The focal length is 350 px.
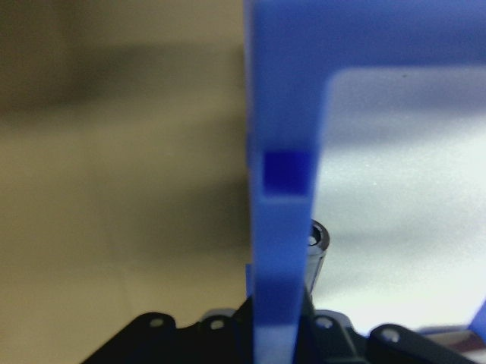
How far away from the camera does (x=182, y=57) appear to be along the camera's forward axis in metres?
0.239

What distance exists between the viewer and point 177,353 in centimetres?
10.2

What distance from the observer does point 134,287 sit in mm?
314

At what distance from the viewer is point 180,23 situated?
0.229 meters

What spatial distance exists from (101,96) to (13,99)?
5.7cm

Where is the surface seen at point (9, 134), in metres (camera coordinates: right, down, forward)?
(-0.165, -0.033, 0.244)

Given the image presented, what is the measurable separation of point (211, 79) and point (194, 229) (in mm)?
124

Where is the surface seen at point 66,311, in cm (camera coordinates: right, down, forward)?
(-16.2, 11.7, 31.6)

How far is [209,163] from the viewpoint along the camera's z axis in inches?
10.81

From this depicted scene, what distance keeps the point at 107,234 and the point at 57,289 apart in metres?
0.074

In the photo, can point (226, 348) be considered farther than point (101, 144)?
No

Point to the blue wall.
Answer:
(281, 226)

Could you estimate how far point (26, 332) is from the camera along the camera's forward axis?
0.320m

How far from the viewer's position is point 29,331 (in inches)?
12.60

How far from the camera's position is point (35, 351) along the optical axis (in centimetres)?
33.1

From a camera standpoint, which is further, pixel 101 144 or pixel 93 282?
pixel 93 282

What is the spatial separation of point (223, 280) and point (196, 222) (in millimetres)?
68

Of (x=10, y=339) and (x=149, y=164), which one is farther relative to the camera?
(x=10, y=339)
